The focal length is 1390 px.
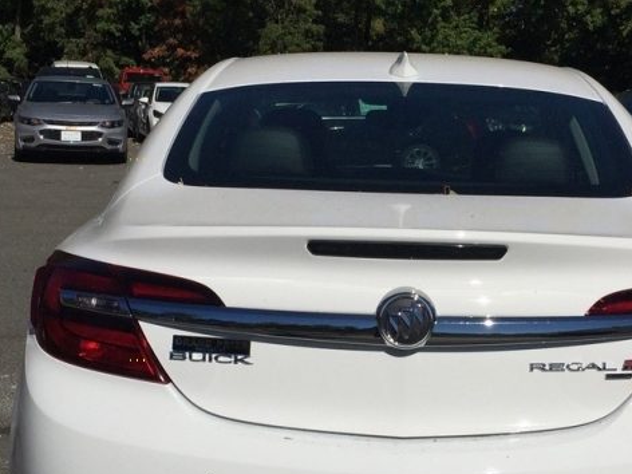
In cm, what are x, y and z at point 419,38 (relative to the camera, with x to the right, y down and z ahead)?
(428, -819, 5740)

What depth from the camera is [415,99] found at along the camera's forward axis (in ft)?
14.0

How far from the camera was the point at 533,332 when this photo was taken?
2.98m

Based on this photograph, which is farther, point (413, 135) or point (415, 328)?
point (413, 135)

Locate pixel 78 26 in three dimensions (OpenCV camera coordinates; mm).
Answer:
(-9870, -8765, 58917)

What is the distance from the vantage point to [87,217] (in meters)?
15.3

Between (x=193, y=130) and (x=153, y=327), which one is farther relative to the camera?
(x=193, y=130)

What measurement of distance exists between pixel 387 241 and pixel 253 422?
493 mm

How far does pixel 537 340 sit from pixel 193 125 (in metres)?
1.54

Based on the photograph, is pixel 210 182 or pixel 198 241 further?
pixel 210 182

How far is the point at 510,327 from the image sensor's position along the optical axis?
9.76ft

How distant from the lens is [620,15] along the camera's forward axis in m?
56.9

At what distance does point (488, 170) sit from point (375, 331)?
3.59 feet

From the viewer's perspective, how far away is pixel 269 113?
4158mm

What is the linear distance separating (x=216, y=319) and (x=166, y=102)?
93.6ft

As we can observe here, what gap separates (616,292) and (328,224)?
2.17 feet

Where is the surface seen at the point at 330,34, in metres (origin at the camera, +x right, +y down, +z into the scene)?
(0.62, -8.69, 59.99)

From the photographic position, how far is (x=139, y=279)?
311 centimetres

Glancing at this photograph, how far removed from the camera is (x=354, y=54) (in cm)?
501

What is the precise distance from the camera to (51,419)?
312 cm

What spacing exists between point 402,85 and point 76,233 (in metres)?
1.24
